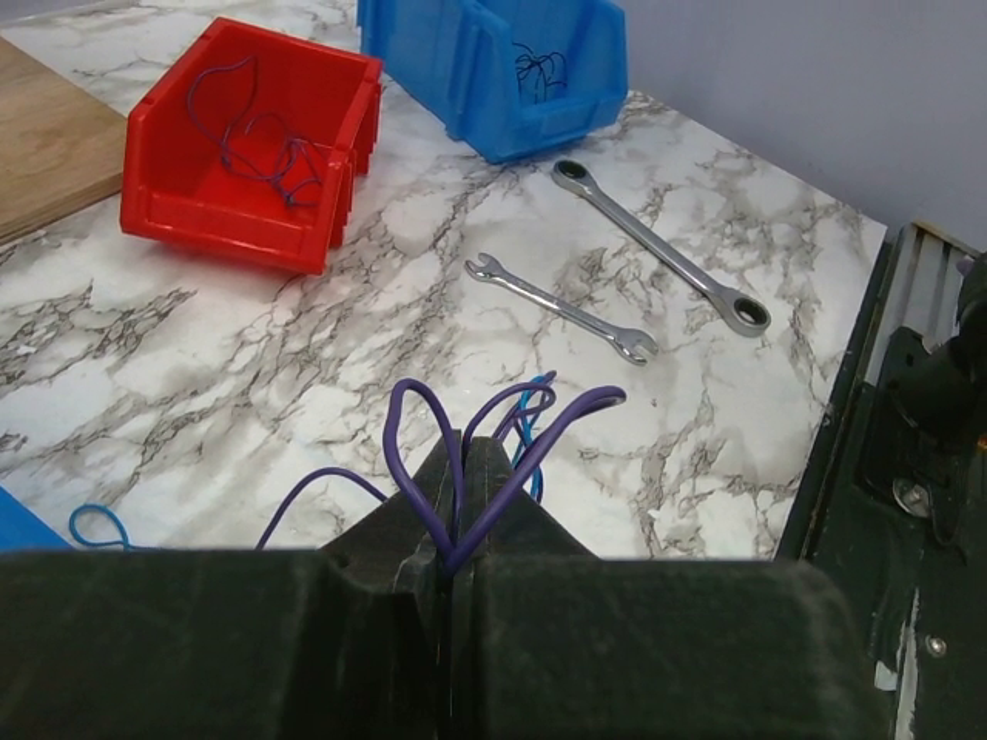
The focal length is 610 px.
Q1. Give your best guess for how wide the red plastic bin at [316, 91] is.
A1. Maybe 17.0 centimeters.

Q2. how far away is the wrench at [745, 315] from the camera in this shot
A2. 48.3 centimeters from the camera.

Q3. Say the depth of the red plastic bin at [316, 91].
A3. Maybe 45.1 centimeters.

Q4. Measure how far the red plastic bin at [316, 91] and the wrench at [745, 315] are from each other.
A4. ~37.5 centimeters

